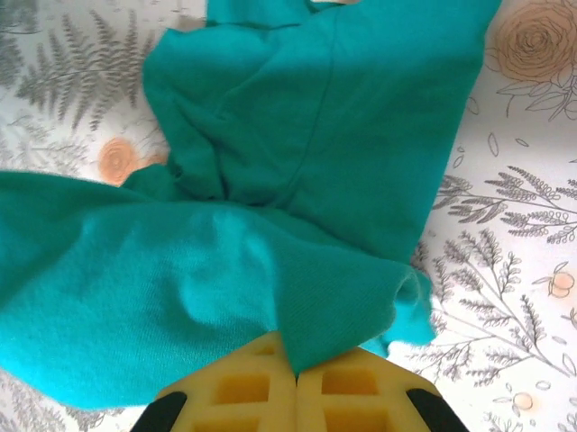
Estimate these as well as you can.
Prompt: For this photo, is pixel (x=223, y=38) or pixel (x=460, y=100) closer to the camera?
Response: pixel (x=460, y=100)

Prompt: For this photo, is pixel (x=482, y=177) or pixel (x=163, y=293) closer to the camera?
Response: pixel (x=163, y=293)

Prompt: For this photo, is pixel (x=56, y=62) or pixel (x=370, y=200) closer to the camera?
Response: pixel (x=370, y=200)

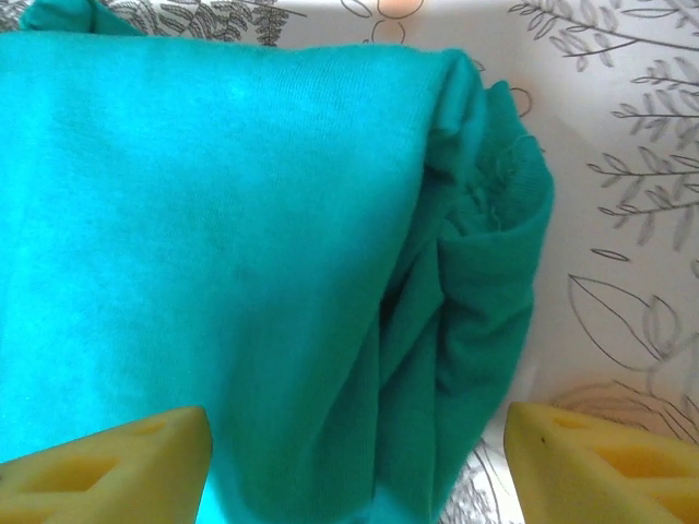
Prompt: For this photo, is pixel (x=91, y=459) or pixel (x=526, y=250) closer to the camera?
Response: pixel (x=91, y=459)

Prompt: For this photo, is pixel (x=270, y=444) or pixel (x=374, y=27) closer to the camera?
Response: pixel (x=270, y=444)

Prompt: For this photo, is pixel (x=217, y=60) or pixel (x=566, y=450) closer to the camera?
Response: pixel (x=566, y=450)

